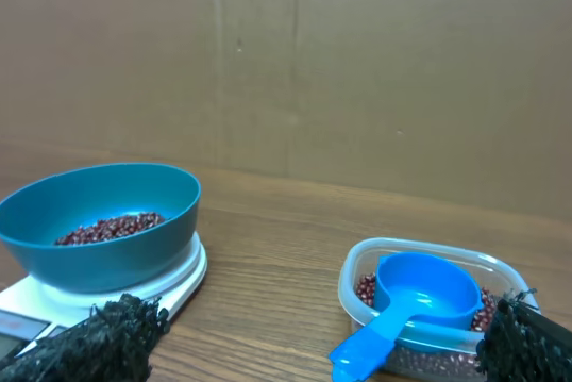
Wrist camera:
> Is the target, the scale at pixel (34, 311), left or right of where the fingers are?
Measured against the claw, the scale at pixel (34, 311) lies left.
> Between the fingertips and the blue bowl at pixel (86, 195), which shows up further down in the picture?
In the picture, the fingertips appear further down.
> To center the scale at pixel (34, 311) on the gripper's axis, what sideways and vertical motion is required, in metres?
The in-plane displacement from the gripper axis to the scale at pixel (34, 311) amounts to 0.253 m to the left and 0.148 m down.
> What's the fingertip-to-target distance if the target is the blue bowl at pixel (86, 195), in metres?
The distance separating the blue bowl at pixel (86, 195) from the fingertips is 0.386 m.
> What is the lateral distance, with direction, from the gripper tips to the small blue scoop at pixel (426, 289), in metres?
The left/right gap between the gripper fingers and the small blue scoop at pixel (426, 289) measures 0.096 m to the right.
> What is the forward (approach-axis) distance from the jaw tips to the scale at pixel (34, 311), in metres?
In the gripper's forward direction, the gap from the tips to the scale at pixel (34, 311) measures 0.151 m.
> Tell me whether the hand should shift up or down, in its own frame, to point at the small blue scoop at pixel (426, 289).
To aim directly at the small blue scoop at pixel (426, 289), the end effector must shift, in its own frame, down.
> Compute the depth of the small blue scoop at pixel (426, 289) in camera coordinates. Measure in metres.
Judging by eye, the small blue scoop at pixel (426, 289) is 0.330 m from the camera.
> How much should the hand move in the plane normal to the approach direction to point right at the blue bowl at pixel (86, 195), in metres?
In the end effector's frame, pointing the fingers straight at the blue bowl at pixel (86, 195) calls for a shift of 0.265 m to the left and 0.092 m down.
